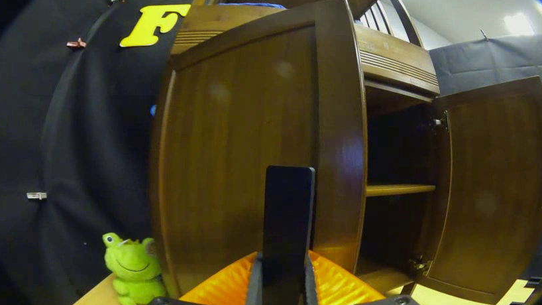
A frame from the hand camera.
What's the distance to the green frog toy @ column 133, row 268 from the camera position? Answer in a sentence.
The distance from the camera to the green frog toy @ column 133, row 268 comes out to 30.1 cm.
the depth at pixel column 402, row 176? Answer in a sentence.
The camera is separated from pixel column 402, row 176 by 47.8 cm.
Let me know the depth of pixel column 424, row 167. Answer in a sentence.
Seen from the camera, pixel column 424, row 167 lies at a depth of 39.4 cm.
Estimate the distance between the camera and pixel column 180, row 56. Answer in a sentence.
From the lens, pixel column 180, row 56 is about 26.3 cm away.
How much farther into the scene does pixel column 430, row 106 lie than pixel column 258, row 233? Answer in a sentence.
Relative to pixel column 258, row 233, pixel column 430, row 106 is further back by 20.2 cm.
Relative to pixel column 232, row 213, how far back does pixel column 431, row 85 sit? Answer in a sentence.
The distance from the camera to pixel column 431, row 85 exceeds that to pixel column 232, row 213 by 15.9 cm.
Checking: how far is pixel column 232, row 213 from the green frog toy @ column 133, row 268? Answer in a sentence.
In the real scene, pixel column 232, row 213 and the green frog toy @ column 133, row 268 are separated by 33.8 cm, point to point.
